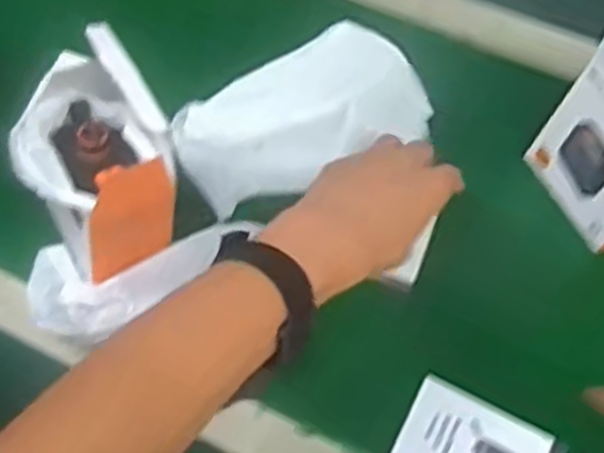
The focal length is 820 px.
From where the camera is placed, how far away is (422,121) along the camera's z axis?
66.9cm

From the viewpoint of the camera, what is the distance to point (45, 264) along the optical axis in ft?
1.871

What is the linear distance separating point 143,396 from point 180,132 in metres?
0.313

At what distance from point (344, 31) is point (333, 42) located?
0.035 feet

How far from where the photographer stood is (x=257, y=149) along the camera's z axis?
63.8 centimetres

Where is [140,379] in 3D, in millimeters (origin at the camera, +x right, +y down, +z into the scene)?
(-74, 70, 371)

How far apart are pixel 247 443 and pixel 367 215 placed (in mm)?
172

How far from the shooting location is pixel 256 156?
0.638 meters

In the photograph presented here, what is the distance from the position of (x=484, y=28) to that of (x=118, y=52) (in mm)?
416

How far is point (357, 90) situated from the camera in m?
0.639

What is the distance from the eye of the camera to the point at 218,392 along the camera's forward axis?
1.344ft

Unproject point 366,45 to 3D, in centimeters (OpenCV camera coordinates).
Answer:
(4.3, -13.5, 64.8)

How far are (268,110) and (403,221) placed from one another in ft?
0.595

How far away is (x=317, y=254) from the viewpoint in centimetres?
47.7

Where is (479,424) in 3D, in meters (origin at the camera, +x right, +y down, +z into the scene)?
(0.114, 0.135, 0.595)

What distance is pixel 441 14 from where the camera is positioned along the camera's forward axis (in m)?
0.804

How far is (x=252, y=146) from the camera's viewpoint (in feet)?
2.097
